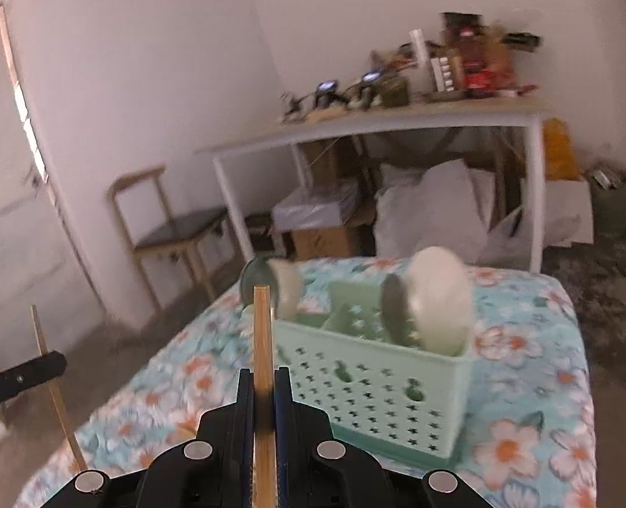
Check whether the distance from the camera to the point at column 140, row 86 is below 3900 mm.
yes
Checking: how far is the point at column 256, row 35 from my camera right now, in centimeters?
I'd estimate 225.4 cm.
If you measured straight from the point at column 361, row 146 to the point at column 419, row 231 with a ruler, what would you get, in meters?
It comes to 0.946 m.
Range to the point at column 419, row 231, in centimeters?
Around 146.0 cm.
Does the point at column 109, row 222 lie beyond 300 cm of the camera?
no
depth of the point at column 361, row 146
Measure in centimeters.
Close to 219.2 cm.
